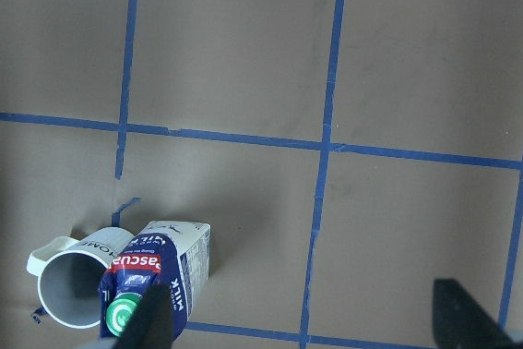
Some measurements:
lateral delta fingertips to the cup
Left 23.8 cm.

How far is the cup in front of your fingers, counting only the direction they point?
31.4 cm.

